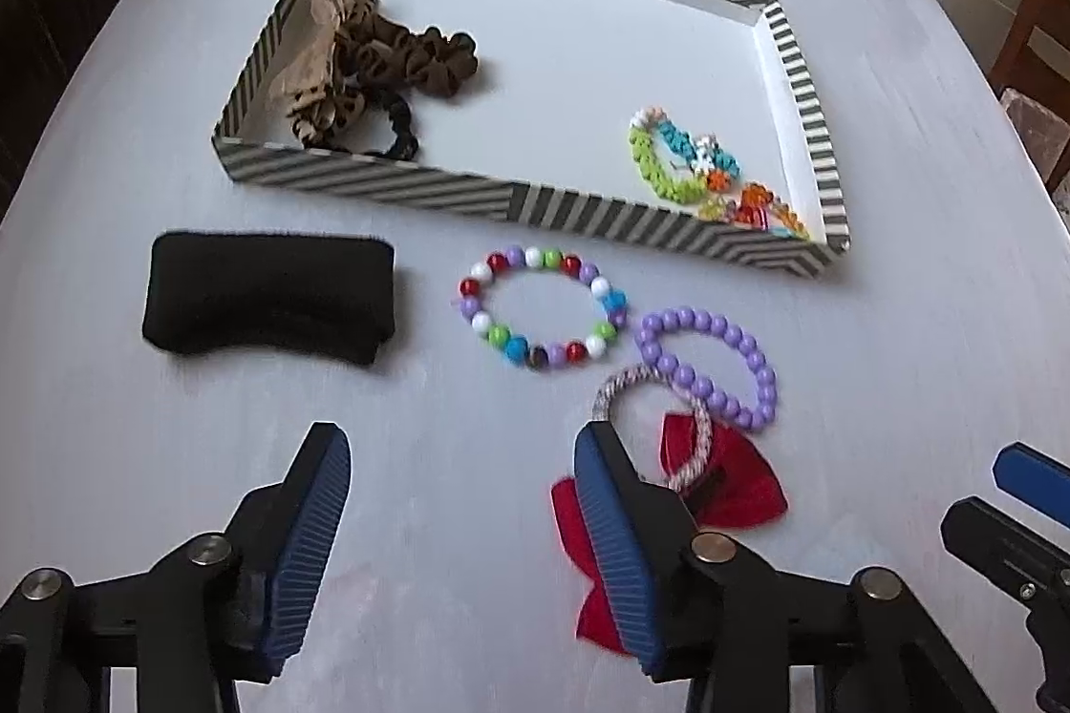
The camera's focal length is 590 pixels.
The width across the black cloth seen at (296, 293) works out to 4.8 centimeters.
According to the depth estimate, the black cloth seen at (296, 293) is 23.4 centimeters from the camera.
